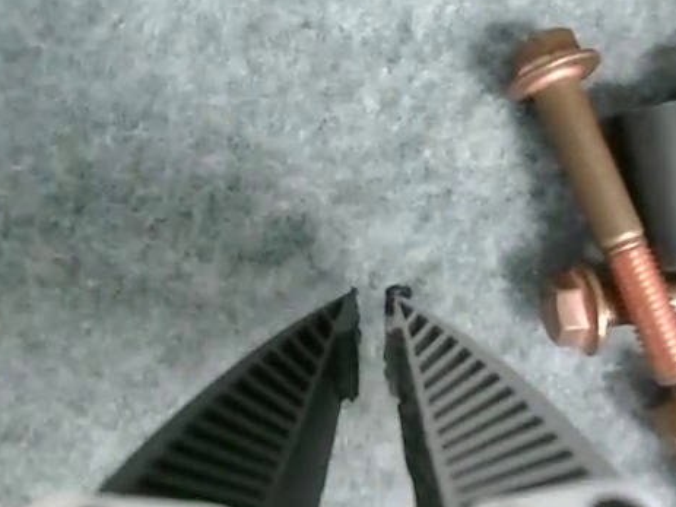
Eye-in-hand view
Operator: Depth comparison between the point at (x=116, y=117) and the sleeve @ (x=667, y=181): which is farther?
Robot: the point at (x=116, y=117)
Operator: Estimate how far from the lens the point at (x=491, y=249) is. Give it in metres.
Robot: Maybe 0.149 metres.
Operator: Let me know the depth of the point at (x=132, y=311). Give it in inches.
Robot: Somewhere near 6.3 inches.
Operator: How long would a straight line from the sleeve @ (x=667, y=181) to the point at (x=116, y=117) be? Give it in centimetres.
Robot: Straight line: 12.5 centimetres.
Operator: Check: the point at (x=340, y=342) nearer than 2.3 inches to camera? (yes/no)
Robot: No.
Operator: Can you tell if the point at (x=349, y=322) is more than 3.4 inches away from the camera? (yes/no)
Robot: Yes.
